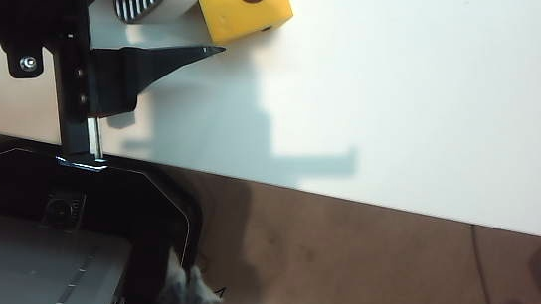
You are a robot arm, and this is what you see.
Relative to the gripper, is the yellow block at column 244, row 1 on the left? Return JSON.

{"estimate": false}

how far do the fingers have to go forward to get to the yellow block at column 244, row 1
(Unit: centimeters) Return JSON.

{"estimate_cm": 19.6}

